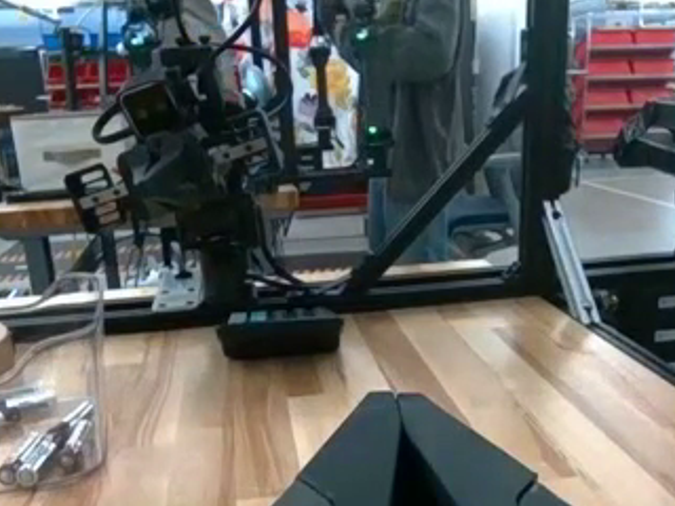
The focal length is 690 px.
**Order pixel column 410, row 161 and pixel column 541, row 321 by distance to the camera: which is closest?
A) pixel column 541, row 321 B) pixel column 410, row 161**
A) pixel column 541, row 321

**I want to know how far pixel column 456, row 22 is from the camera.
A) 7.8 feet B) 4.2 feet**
A) 7.8 feet

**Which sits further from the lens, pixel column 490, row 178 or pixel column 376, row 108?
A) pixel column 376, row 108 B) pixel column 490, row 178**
B) pixel column 490, row 178

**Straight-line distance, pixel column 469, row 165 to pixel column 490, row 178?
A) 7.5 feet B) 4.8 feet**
A) 7.5 feet

